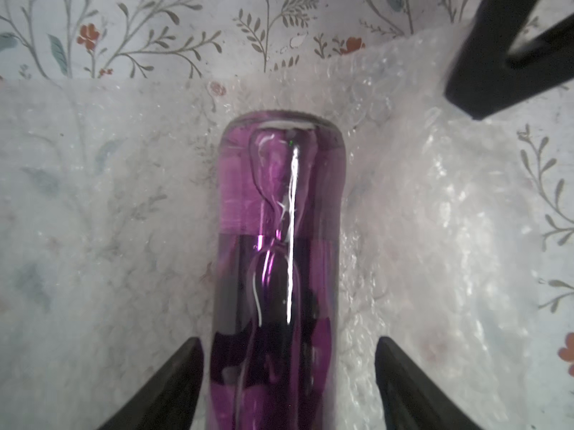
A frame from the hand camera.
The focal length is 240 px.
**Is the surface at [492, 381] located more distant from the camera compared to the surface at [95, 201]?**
No

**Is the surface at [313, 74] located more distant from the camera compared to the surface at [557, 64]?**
Yes

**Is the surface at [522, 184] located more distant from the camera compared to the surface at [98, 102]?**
No

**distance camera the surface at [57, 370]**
Approximately 13.8 centimeters

